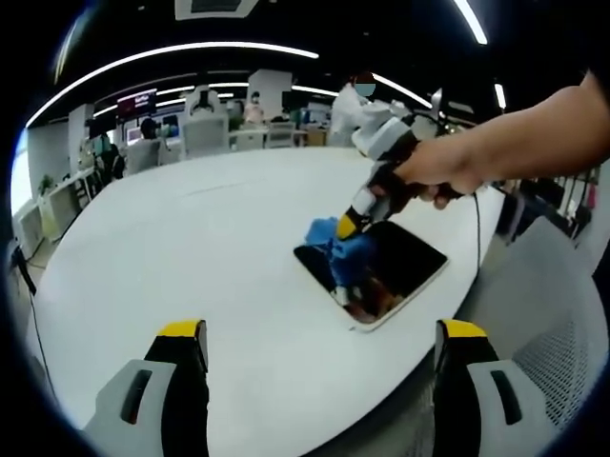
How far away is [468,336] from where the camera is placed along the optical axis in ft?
0.229

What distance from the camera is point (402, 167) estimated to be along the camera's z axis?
203 millimetres

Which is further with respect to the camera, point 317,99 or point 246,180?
point 317,99

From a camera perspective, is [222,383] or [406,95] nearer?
[222,383]

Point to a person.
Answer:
[357,105]

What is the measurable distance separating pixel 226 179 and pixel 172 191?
18.3 cm

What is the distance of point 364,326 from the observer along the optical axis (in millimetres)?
195

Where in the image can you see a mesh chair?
(553, 324)

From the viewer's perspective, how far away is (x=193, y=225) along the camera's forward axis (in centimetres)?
34.7

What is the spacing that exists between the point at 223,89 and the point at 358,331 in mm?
6722

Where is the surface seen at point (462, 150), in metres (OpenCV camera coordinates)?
(0.146, -0.080, 0.149)

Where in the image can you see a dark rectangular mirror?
(400,268)

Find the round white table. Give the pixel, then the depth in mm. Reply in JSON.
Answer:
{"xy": [191, 257], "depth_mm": 267}

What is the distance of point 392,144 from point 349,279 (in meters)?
0.176

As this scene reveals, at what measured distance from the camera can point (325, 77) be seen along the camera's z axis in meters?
4.924

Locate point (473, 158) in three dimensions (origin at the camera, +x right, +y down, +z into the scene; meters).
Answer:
(0.155, -0.072, 0.144)

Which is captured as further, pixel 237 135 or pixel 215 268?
pixel 237 135

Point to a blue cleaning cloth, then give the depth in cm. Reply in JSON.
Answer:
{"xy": [345, 248], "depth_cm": 26.2}

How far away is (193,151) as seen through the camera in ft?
4.836

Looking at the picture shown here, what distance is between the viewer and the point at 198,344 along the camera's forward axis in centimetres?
7.8

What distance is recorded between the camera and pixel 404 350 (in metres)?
0.170

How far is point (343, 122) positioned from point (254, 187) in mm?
1309
